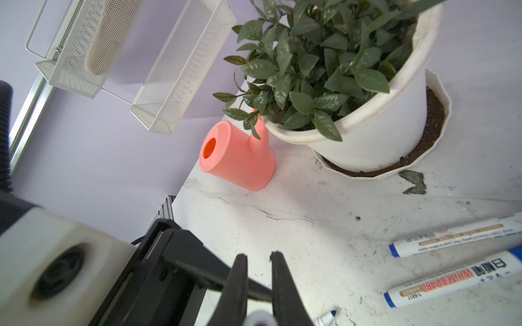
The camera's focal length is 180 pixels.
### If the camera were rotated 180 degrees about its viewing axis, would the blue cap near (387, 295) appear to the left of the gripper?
yes

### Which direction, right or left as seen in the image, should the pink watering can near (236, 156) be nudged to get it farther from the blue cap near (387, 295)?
left

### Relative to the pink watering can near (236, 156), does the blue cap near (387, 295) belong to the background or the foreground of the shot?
the foreground

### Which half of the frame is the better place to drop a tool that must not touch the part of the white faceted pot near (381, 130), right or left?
left

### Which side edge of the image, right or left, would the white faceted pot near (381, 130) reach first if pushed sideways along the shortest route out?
right

